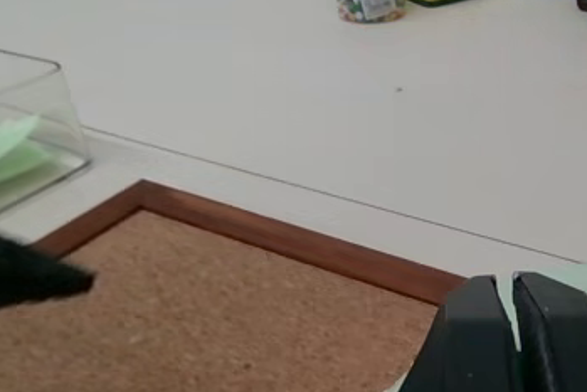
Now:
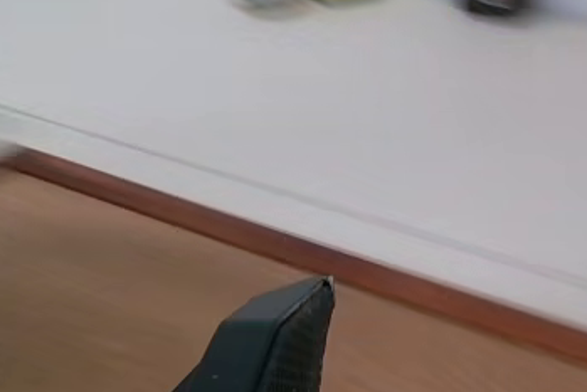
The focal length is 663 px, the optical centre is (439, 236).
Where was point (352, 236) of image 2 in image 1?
hidden
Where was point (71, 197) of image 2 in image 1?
[207, 238]
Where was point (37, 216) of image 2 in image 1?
[172, 262]
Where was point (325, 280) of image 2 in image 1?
on the gripper
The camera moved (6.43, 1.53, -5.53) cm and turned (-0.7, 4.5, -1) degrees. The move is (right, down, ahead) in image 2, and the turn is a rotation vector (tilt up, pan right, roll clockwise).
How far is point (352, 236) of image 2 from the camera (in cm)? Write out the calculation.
In image 1: hidden, so can't triangulate
Depth by eye: about 33.0 cm
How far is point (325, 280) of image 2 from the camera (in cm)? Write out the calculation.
In image 1: it moves with the camera, so can't triangulate
Depth by eye: about 10.1 cm
